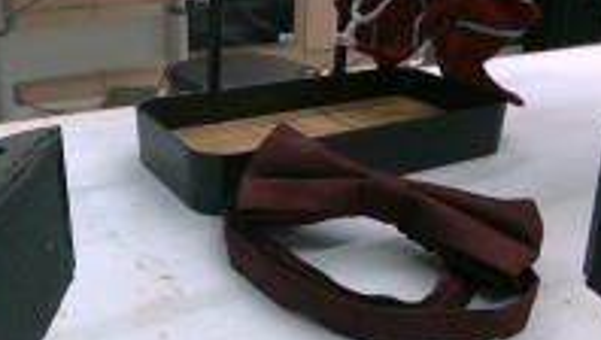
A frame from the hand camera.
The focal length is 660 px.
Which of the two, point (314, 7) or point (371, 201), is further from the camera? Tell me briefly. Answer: Probably point (314, 7).
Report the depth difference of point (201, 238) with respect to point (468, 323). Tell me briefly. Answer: Depth difference is 0.06 metres.
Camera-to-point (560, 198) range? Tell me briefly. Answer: 0.33 metres from the camera.
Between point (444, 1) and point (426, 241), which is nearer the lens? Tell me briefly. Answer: Closer: point (426, 241)
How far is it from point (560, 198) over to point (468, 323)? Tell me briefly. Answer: That's roughly 0.14 metres.
